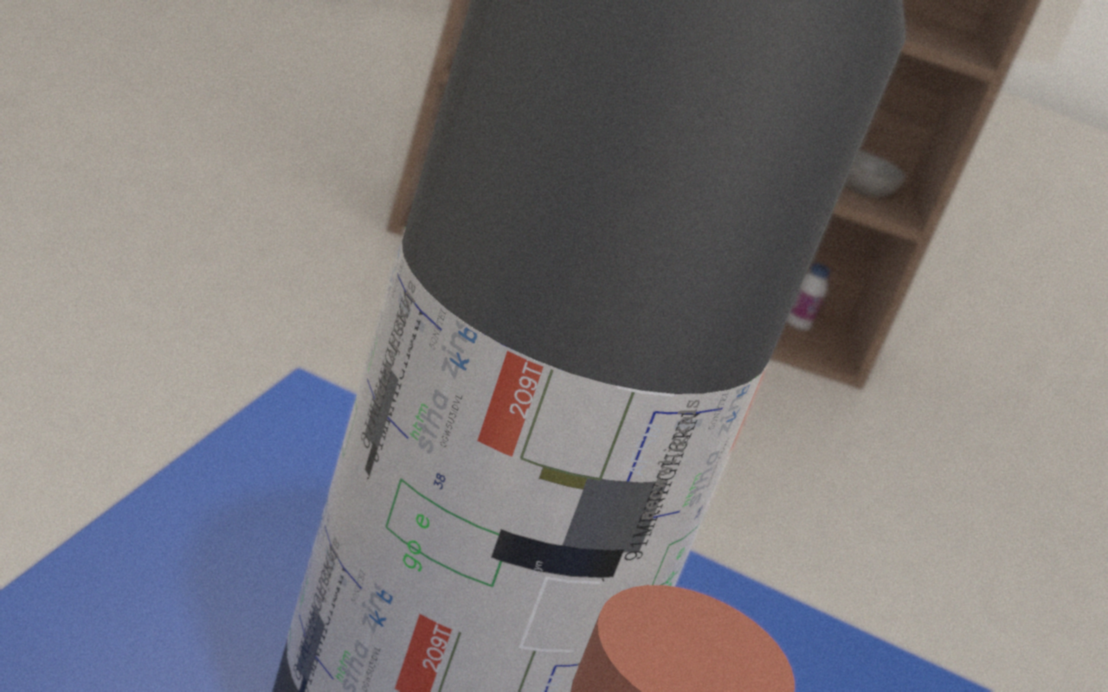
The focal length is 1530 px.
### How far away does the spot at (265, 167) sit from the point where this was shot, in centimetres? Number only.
242.0

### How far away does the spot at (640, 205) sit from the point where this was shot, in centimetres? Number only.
29.3

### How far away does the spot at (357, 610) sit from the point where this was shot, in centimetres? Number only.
35.3

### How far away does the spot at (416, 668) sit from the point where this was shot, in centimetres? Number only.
34.8

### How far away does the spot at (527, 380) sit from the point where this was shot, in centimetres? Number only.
31.2

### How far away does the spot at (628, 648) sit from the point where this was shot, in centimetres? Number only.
21.7

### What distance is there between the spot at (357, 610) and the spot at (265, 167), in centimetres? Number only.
213.6

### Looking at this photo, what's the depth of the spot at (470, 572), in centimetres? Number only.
33.4

